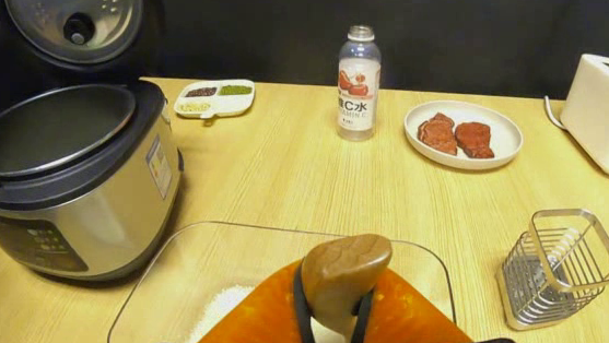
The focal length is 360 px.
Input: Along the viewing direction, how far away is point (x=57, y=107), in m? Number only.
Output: 0.319
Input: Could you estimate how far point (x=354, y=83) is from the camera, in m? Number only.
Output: 0.489
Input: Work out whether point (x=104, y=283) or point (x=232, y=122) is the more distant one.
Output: point (x=232, y=122)
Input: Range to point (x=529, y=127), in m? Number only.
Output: 0.562
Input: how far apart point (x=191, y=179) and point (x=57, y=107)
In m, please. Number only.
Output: 0.224
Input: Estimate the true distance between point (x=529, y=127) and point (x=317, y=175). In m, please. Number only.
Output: 0.427
